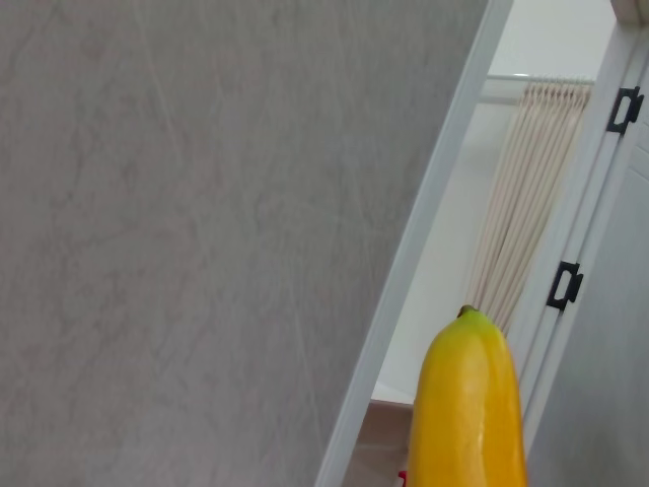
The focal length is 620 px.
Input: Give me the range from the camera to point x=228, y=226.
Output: Point x=228, y=226 is at a depth of 64.9 centimetres.
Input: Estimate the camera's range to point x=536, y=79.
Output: The z-distance from the camera to point x=536, y=79 is 188.7 centimetres.
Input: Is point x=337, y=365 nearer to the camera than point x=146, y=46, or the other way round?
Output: Point x=146, y=46 and point x=337, y=365 differ in depth, and the closer of them is point x=146, y=46.
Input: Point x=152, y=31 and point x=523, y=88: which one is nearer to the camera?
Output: Between point x=523, y=88 and point x=152, y=31, the nearer to the camera turns out to be point x=152, y=31.
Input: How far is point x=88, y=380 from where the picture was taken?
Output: From the lens, point x=88, y=380 is about 57.0 centimetres away.
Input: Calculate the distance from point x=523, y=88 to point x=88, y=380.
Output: The actual distance between point x=523, y=88 and point x=88, y=380 is close to 170.9 centimetres.
